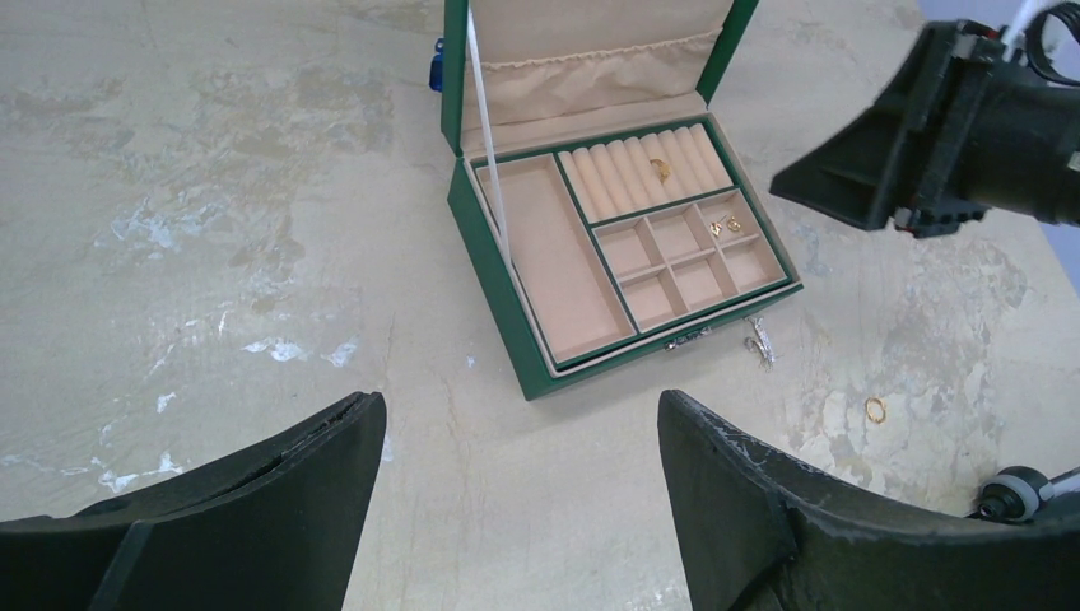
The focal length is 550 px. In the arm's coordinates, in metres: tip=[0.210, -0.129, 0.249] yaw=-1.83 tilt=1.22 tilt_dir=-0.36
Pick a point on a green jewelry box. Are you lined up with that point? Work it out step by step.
Green jewelry box: at (628, 253)
Going straight down, the gripper lands at: (440, 475)
Error right in the image: about 0.123 m
Error up in the image: about 0.157 m
Image right, in the arm's axes = (cos(yaw), sin(yaw)) = (cos(-1.83), sin(-1.83)) = (-0.256, -0.967)
Image up, in the arm's axes = (-sin(yaw), cos(yaw)) = (0.967, -0.256)
Move = error right * image right + error up * image up = 0.123 * (-0.256, -0.967) + 0.157 * (0.967, -0.256) = (0.120, -0.159) m
Goal = tip + move = (0.210, -0.129) + (0.120, -0.159) = (0.330, -0.288) m
Distance to move = sqrt(0.120^2 + (-0.159)^2) = 0.199 m
Lined up (within 0.02 m)? 0.199 >= 0.02, so no
